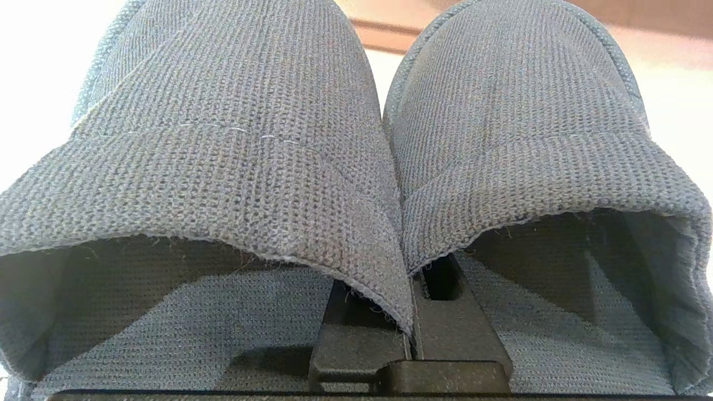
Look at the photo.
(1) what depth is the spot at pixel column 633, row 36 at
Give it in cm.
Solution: 71.7 cm
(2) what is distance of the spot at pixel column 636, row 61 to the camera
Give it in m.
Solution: 0.712 m
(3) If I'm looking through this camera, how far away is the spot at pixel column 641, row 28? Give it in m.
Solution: 0.721 m
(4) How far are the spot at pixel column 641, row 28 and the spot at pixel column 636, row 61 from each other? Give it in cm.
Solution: 7.4 cm
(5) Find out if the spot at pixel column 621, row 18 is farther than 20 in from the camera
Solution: Yep
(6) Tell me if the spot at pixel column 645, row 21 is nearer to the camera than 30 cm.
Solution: Nope
